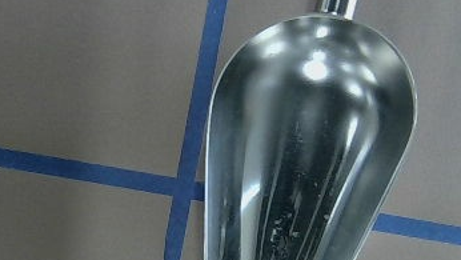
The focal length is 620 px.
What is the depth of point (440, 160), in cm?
33.4
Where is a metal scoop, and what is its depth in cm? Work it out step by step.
Location: (313, 100)
Edge pixels: (246, 42), (414, 116)
Apparent span = √((414 - 246)² + (116 - 42)²) = 184 px
Physical span ≈ 8.7 cm
Distance from the camera = focal length · physical span / apparent span = 620 · 8.7 / 184 = 29.3 cm
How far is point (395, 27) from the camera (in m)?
0.33
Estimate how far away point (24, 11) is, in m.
0.32
